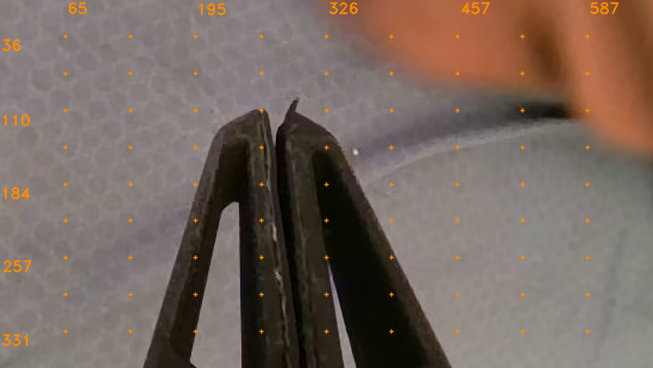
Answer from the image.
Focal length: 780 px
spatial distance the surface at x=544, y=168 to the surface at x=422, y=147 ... 76 mm
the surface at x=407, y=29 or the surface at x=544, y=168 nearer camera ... the surface at x=407, y=29
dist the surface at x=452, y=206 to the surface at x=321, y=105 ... 84 mm
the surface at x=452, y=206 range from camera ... 343 mm
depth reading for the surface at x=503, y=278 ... 376 mm
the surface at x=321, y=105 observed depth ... 292 mm
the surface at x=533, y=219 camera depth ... 372 mm
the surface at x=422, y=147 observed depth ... 318 mm
